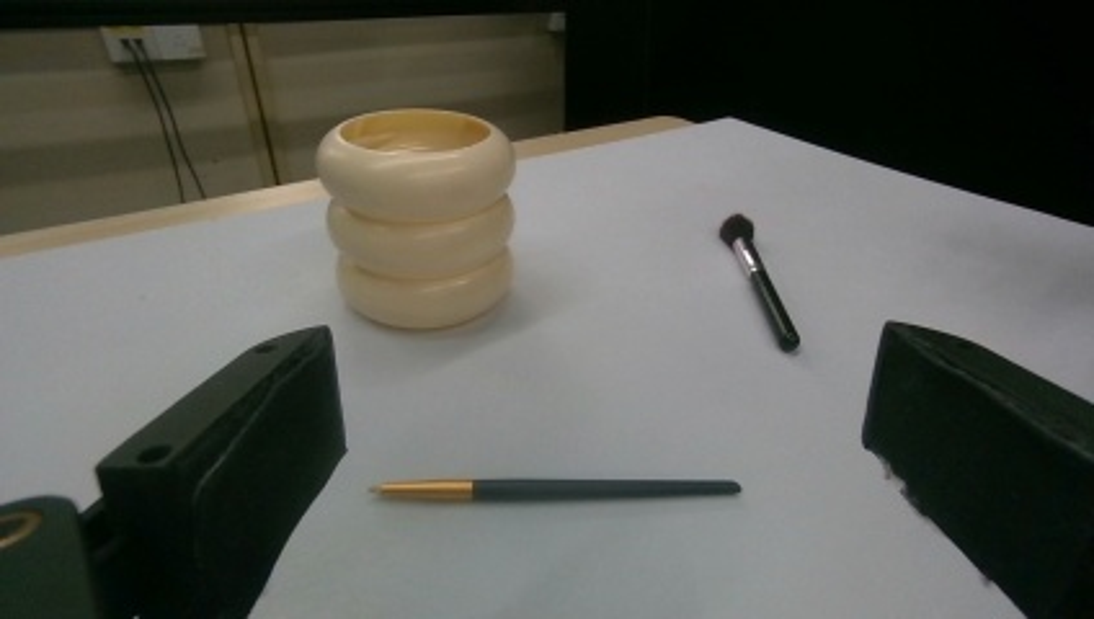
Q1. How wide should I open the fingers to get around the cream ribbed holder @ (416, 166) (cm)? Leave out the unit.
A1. 10

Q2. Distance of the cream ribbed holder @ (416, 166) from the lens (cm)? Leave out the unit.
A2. 26

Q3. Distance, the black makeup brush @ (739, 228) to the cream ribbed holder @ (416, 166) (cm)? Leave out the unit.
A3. 25

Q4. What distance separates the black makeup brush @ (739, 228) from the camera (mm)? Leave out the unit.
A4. 413

